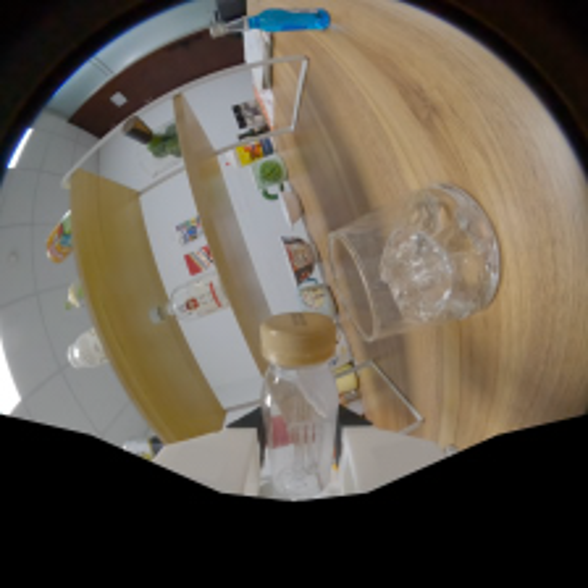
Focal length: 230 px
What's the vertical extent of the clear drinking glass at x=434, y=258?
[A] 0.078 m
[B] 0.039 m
A
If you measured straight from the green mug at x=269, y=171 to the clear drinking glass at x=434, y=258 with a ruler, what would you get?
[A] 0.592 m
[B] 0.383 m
A
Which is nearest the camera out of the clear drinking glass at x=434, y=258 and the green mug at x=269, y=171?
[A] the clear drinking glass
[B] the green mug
A
